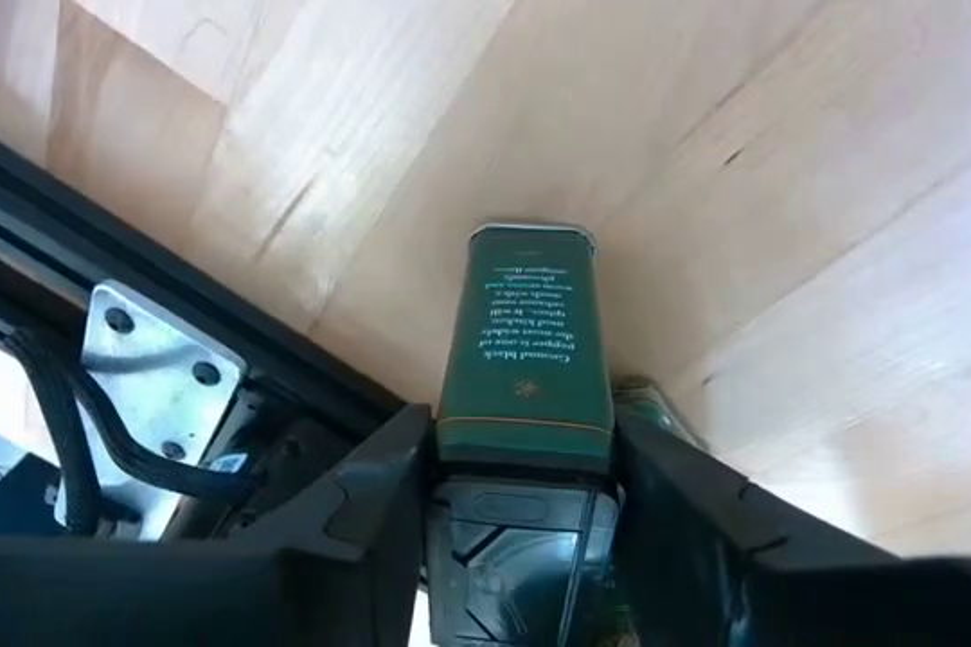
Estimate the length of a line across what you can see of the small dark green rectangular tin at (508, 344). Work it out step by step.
Actual size ≈ 2.7 cm
Edges: (454, 340), (603, 351)
Apparent size = √((603 − 454)² + (351 − 340)²) = 149 px
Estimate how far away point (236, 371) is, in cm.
18.3
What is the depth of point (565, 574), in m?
0.091
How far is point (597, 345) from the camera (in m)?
0.105
